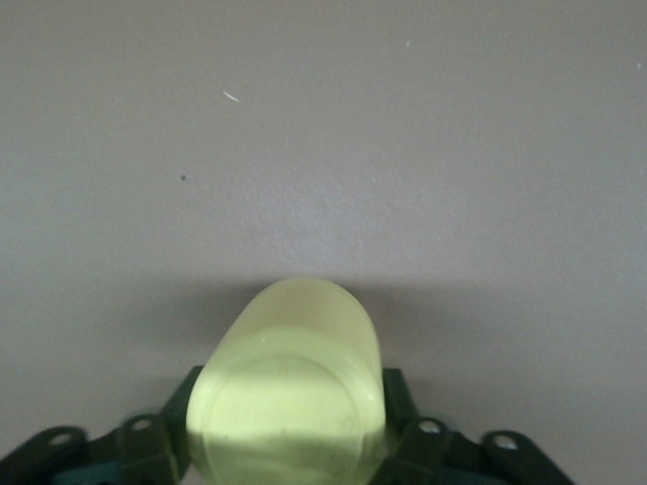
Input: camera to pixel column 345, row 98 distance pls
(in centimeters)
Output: 19.4
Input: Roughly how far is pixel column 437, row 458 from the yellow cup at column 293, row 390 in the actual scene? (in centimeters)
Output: 4.1
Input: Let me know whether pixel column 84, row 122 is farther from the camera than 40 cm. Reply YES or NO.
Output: NO.
